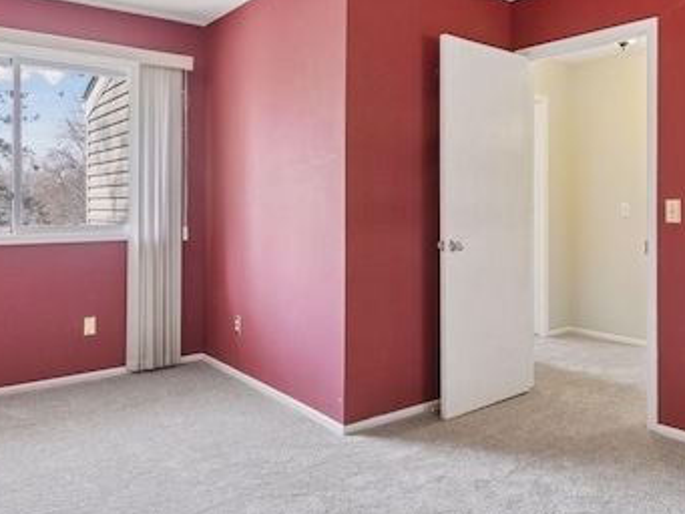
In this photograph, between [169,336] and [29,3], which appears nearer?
[29,3]

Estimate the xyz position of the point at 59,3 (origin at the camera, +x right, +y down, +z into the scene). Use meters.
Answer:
(-1.74, -1.57, 3.69)

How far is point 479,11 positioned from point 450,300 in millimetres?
1710

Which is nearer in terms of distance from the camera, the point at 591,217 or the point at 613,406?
the point at 613,406

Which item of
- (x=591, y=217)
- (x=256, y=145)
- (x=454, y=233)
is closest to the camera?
(x=454, y=233)

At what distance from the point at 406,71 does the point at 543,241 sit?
8.67 feet

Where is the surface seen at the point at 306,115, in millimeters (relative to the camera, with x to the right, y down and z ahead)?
(-192, -770, 3232)

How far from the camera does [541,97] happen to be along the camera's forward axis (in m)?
5.06

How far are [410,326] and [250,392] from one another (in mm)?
1126

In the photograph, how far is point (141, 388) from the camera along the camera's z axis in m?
3.79

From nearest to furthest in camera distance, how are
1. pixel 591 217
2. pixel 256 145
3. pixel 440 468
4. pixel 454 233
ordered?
pixel 440 468 < pixel 454 233 < pixel 256 145 < pixel 591 217

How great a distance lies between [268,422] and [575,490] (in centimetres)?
153

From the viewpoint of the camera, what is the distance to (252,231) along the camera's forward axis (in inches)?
150

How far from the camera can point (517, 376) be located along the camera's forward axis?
11.6 ft

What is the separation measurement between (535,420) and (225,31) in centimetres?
310

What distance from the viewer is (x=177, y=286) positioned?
4236mm

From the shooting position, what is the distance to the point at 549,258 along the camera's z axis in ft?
17.1

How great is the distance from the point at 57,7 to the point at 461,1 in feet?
8.06

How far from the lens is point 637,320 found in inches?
192

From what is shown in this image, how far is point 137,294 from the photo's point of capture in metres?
4.06

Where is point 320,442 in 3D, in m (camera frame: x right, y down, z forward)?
(-0.10, 0.88, 2.92)

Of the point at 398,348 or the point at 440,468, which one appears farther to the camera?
the point at 398,348

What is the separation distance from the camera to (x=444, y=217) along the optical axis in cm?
313
